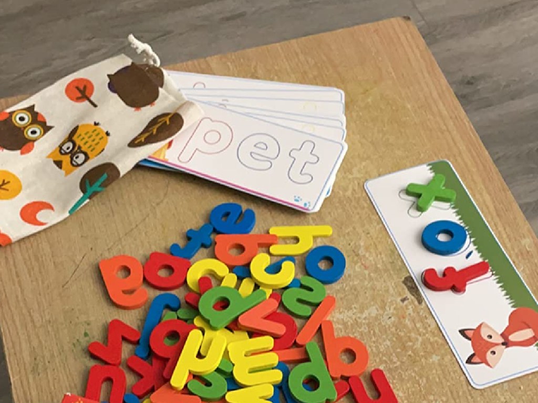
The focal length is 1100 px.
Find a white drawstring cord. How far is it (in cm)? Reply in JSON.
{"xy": [145, 50], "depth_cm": 94.8}
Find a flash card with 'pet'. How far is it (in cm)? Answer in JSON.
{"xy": [256, 157], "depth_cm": 89.6}
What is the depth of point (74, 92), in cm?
92.4
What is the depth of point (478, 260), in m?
0.85
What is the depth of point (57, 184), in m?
0.88
